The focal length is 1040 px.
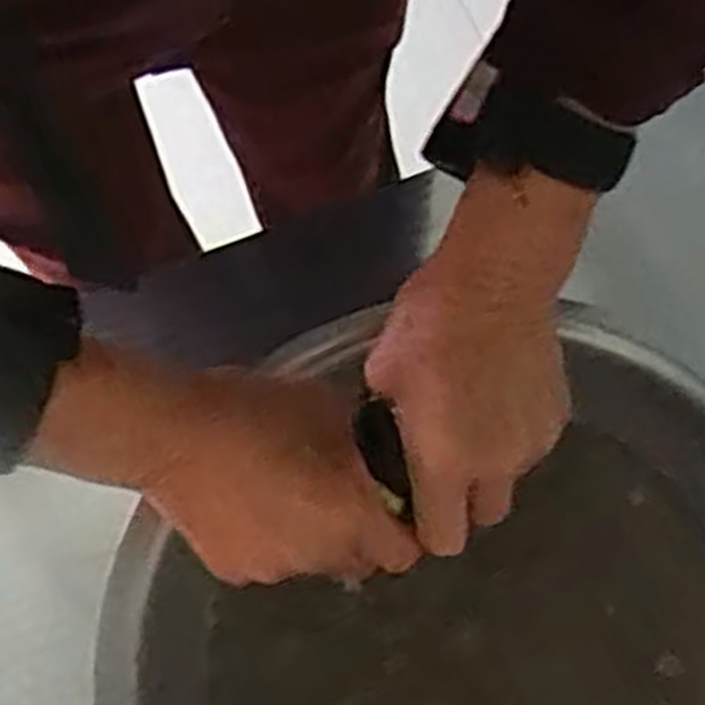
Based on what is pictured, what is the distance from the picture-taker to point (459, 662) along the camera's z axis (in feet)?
1.789

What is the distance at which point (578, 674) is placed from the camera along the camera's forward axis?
1.753 feet

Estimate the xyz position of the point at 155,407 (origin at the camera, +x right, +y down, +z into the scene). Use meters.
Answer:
(-0.070, 0.021, 0.384)

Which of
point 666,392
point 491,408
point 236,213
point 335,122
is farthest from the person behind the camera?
point 236,213

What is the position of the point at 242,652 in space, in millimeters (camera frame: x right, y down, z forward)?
(-58, 160, 550)

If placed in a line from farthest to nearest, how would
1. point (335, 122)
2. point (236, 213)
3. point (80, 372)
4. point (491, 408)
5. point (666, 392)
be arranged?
1. point (236, 213)
2. point (335, 122)
3. point (666, 392)
4. point (491, 408)
5. point (80, 372)

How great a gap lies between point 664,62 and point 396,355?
0.153m

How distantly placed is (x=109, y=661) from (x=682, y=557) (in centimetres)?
29.3

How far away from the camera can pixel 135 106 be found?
2.451 ft

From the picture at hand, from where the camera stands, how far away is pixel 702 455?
52.0cm

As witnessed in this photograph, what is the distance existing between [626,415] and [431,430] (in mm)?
166

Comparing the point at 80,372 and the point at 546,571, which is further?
the point at 546,571

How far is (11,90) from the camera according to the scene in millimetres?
407

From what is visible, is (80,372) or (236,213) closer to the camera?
(80,372)

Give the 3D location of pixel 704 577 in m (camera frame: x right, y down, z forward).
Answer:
(0.187, 0.119, 0.527)

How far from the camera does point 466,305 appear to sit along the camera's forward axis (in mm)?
408

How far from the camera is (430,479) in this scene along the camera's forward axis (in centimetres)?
42.0

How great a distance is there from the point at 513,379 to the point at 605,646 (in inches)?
7.91

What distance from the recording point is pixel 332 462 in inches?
16.34

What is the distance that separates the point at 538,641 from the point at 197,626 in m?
0.182

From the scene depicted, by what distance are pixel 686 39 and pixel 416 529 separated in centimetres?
21.7

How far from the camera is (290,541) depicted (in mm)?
416

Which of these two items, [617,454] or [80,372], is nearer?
[80,372]
